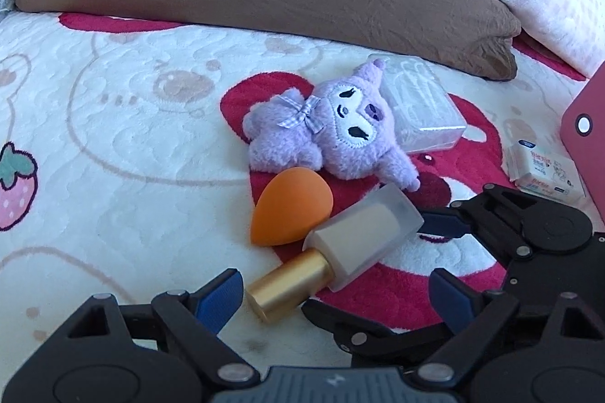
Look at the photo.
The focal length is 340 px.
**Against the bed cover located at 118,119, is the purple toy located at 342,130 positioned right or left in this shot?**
right

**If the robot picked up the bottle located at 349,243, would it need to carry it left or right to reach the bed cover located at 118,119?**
left

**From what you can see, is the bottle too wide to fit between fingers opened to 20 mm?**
yes

